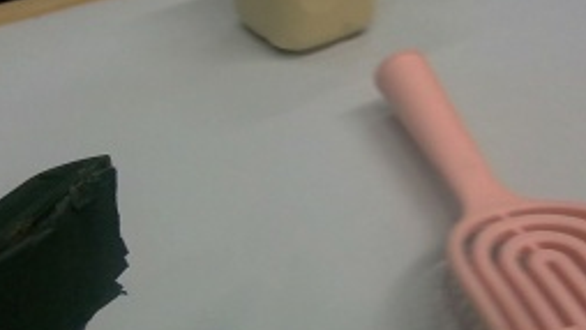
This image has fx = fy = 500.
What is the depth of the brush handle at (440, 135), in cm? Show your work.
Physical span ≈ 2.3 cm
Opposite edges: (423, 147), (462, 122)
Apparent span = √((462 - 423)² + (147 - 122)²) = 46 px
Depth = focal length · physical span / apparent span = 500 · 2.3 / 46 = 25.0 cm
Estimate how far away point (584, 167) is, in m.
0.253
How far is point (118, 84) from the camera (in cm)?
32.0
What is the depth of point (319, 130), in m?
0.280
